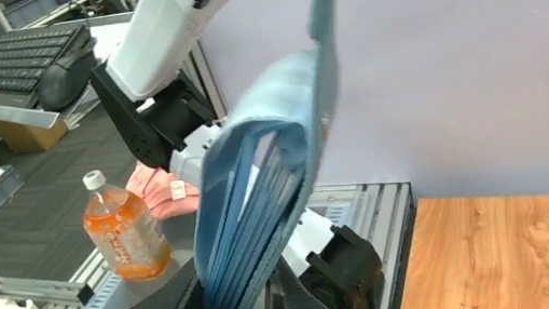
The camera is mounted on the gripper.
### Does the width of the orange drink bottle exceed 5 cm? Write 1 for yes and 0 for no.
1

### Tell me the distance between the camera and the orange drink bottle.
72.7 cm

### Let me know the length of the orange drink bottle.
20.5 cm

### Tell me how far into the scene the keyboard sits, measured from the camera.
69.2 cm

